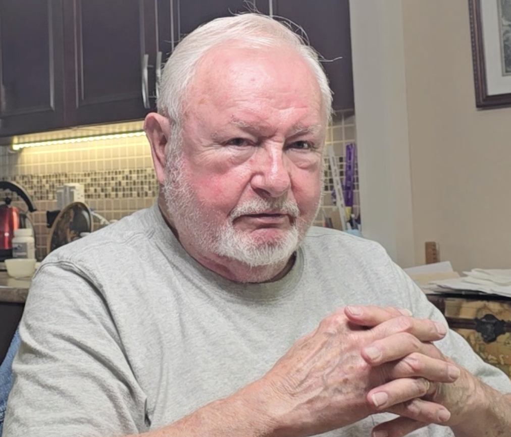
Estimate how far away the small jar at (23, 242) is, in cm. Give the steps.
Edge pixels: (23, 228), (23, 258)
Real span: about 12.5 cm
Span in pixels = 258 - 228 = 30 px
Focal length: about 650 px
Distance from the camera = focal length * real span / span in pixels = 650 * 12.5 / 30 = 270.8 cm
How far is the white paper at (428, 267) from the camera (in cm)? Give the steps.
Edge pixels: (404, 270), (452, 266)
Real span: about 14.0 cm
Span in pixels = sqrt((452 - 404)^2 + (270 - 266)^2) = 48 px
Distance from the camera = focal length * real span / span in pixels = 650 * 14.0 / 48 = 189.6 cm
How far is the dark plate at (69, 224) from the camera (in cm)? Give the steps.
Edge pixels: (46, 242), (92, 219)
Real span: about 21.4 cm
Span in pixels = sqrt((92 - 46)^2 + (242 - 219)^2) = 51 px
Distance from the camera = focal length * real span / span in pixels = 650 * 21.4 / 51 = 272.7 cm
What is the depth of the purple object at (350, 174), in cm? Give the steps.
Edge pixels: (351, 143), (348, 206)
Real span: about 21.2 cm
Span in pixels = sqrt((351 - 348)^2 + (206 - 143)^2) = 63 px
Distance from the camera = focal length * real span / span in pixels = 650 * 21.2 / 63 = 218.7 cm
